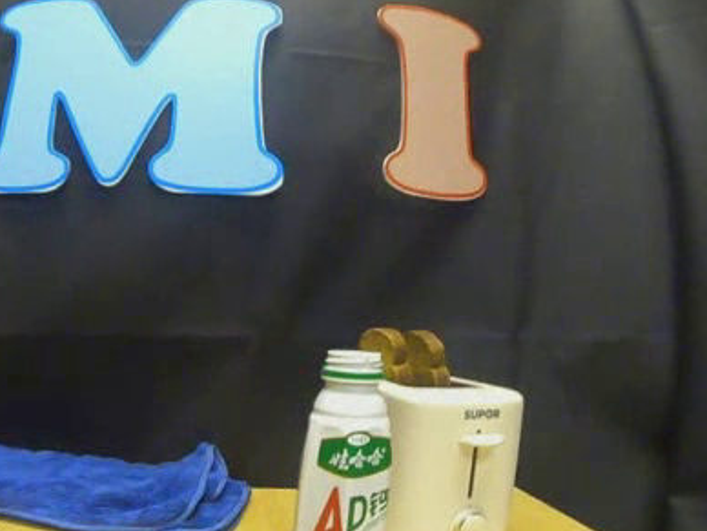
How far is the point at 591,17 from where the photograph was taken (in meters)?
0.82

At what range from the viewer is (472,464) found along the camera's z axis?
0.44m

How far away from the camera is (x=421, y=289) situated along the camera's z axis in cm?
70.7

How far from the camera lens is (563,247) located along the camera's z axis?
75.8 centimetres

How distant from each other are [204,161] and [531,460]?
58.4 cm

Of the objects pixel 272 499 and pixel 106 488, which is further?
pixel 272 499

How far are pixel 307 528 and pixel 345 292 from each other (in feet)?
1.26

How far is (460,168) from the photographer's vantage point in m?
0.74

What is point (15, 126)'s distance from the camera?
1.893 feet

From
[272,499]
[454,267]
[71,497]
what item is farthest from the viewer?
[454,267]

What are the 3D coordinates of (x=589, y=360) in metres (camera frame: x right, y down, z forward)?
(0.319, 0.128, 0.723)

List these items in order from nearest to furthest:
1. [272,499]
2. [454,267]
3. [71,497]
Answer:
[71,497]
[272,499]
[454,267]

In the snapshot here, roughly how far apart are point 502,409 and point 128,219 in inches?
17.29

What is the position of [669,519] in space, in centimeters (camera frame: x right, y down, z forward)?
(44.3, 34.4, 62.4)

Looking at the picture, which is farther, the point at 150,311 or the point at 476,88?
the point at 476,88

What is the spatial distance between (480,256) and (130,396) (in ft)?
1.54

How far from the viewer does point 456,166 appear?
0.74m

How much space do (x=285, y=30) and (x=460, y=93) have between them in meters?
0.24

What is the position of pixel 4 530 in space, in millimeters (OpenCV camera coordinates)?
(-298, 261, 393)

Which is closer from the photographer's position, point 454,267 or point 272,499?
point 272,499

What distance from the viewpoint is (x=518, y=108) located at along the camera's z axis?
0.79 meters

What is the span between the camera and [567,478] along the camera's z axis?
2.302 ft

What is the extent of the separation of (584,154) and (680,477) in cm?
50.2
